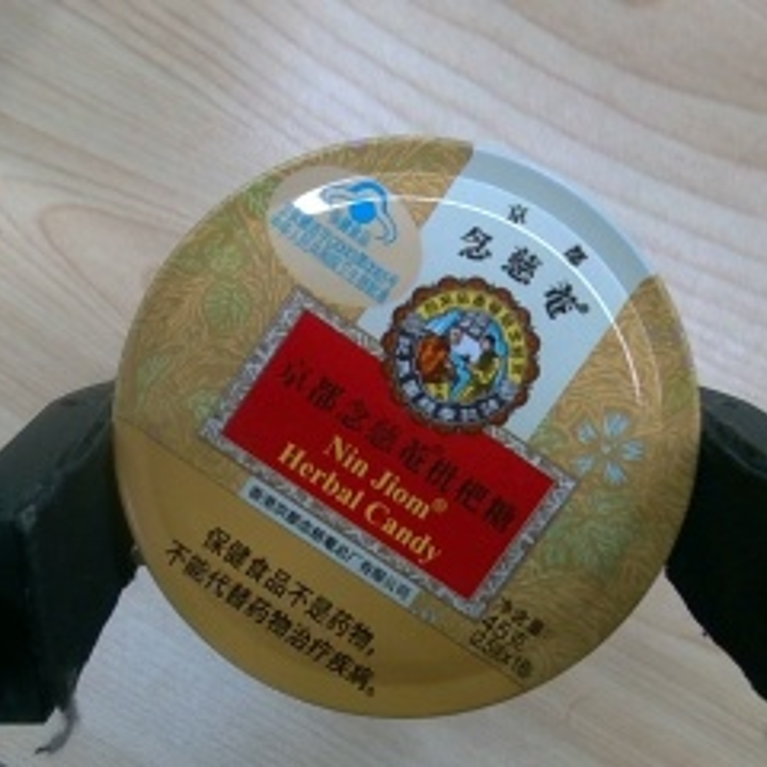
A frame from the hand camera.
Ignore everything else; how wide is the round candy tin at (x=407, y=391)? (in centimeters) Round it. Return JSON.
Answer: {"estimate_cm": 7}
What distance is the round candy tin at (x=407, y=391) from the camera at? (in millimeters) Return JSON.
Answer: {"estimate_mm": 77}
